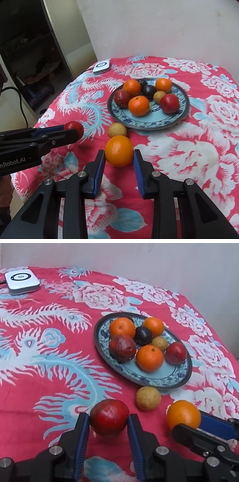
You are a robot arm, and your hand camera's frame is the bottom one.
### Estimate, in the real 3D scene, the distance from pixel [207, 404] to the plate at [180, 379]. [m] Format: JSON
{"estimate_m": 0.063}

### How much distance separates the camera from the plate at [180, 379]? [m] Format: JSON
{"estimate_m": 0.212}

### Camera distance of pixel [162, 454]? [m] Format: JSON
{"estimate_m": 0.073}

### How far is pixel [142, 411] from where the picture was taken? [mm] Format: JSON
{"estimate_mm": 175}

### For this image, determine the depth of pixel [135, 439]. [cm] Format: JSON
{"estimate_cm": 8.9}

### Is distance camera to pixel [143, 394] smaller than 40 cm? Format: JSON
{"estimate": true}

